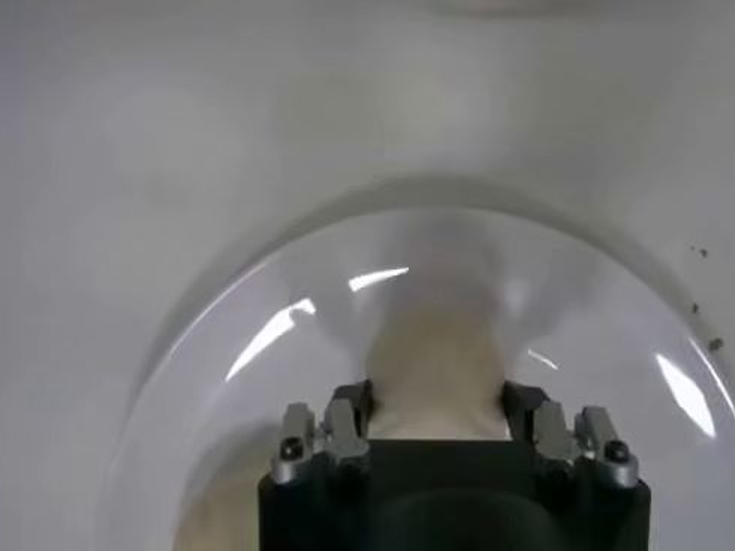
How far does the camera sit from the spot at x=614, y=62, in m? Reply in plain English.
Relative to the camera, the spot at x=614, y=62 sits at a depth of 0.258 m.

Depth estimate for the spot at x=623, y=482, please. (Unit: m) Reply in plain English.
Measured from the camera, the spot at x=623, y=482 is 0.137 m away.

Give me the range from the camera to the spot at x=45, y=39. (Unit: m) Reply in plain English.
The spot at x=45, y=39 is at a depth of 0.286 m.

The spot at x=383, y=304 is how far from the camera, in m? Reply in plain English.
From where the picture was taken, the spot at x=383, y=304 is about 0.247 m away.

